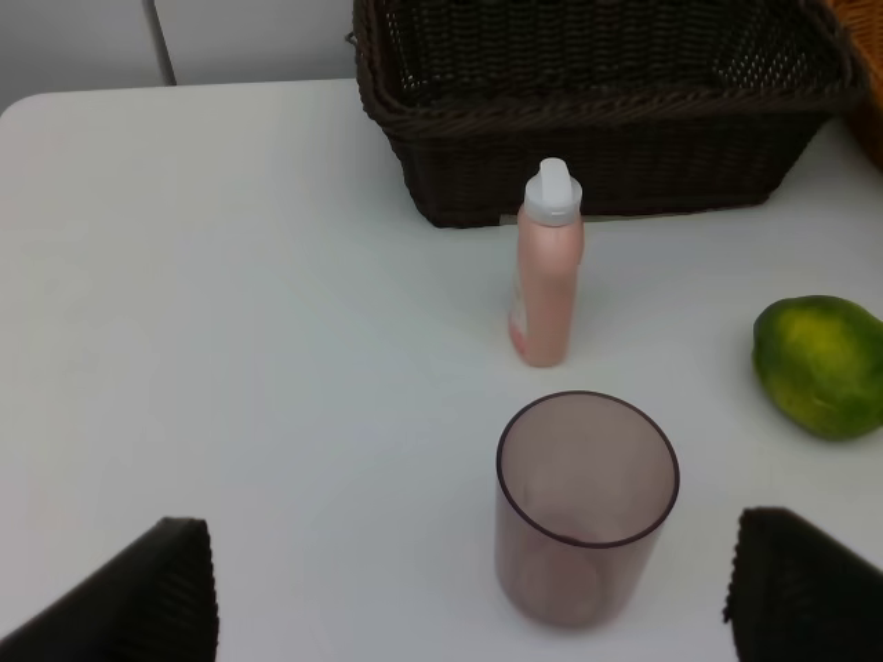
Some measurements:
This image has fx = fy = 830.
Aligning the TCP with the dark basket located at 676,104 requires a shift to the right.
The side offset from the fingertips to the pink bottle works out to 1.9 inches to the right.
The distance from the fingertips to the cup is 10.0 inches.
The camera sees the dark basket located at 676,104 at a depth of 18.3 inches.
